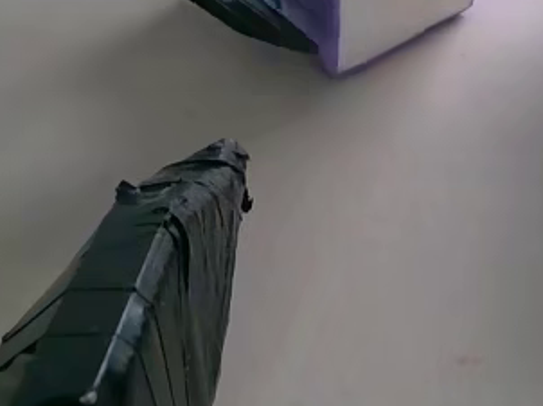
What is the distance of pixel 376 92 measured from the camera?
0.30 m

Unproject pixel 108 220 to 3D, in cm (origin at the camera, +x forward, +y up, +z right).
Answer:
(7.8, -0.2, -1.7)

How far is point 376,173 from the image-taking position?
27.3 centimetres

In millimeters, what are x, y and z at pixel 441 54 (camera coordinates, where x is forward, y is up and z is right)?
(309, 66, 76)

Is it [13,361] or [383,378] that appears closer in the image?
[13,361]

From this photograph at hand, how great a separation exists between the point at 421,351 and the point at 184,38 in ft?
0.61

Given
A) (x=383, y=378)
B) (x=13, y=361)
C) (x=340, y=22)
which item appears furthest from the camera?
(x=340, y=22)

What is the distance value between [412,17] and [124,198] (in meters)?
0.24

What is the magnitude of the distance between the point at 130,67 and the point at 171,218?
0.863 ft

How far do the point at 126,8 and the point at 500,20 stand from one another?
182 millimetres

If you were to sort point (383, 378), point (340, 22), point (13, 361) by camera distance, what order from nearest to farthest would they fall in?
point (13, 361) < point (383, 378) < point (340, 22)

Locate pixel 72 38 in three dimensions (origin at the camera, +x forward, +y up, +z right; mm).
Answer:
(343, 78, -93)

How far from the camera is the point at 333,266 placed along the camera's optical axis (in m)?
0.25

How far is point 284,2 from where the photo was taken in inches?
11.79

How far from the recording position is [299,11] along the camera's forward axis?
0.29 meters

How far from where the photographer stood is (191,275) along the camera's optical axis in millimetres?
78

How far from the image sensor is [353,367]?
224 mm

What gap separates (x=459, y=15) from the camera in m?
0.32

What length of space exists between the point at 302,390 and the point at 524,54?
179 millimetres

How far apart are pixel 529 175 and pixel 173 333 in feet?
0.72

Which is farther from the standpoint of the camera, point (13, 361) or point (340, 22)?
point (340, 22)

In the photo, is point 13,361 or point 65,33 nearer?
point 13,361

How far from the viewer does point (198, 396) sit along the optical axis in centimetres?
8.1
